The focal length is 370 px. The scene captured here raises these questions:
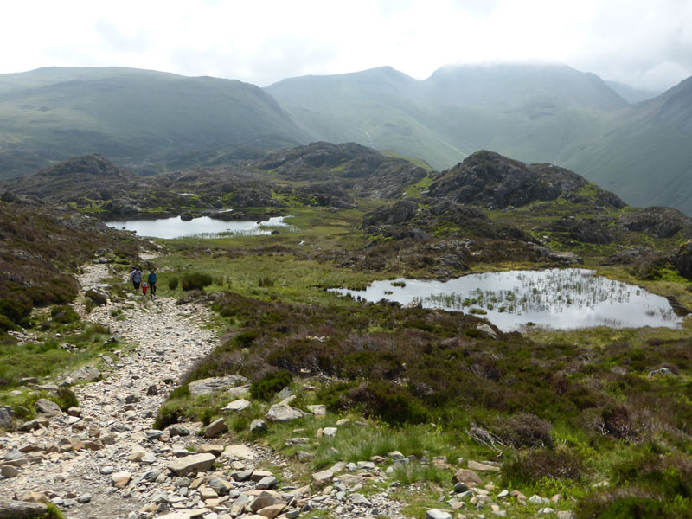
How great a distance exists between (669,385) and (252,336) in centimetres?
1951

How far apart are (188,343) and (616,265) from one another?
263ft

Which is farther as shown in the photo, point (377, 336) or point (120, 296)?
point (120, 296)

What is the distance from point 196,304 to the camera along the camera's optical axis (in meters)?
30.5

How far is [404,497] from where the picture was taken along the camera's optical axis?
6988 millimetres

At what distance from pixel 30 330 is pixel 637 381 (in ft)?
95.4

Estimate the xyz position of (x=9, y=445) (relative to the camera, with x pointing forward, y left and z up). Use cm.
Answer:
(905, 824, -454)

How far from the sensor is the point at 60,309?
73.9 feet

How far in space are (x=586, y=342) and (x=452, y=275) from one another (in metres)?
32.2

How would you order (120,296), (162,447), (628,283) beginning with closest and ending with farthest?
(162,447)
(120,296)
(628,283)

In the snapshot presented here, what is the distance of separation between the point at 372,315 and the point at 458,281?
28.3m

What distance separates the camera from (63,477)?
8078 mm

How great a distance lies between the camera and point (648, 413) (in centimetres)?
1130

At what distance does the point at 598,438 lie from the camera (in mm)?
9938

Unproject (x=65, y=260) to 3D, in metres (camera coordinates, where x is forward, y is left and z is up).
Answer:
(38.31, 29.06, -0.13)

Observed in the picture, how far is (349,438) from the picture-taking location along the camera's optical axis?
30.0 feet

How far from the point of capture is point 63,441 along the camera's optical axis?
9.68 meters

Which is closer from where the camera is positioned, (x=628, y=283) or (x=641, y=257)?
(x=628, y=283)

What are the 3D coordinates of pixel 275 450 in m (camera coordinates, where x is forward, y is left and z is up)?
(9.17, 1.75, -4.73)

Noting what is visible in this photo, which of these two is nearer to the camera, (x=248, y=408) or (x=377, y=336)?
(x=248, y=408)

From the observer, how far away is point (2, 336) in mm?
17109

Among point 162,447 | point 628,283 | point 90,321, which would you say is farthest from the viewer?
point 628,283

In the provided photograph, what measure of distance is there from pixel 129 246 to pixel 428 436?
71020mm
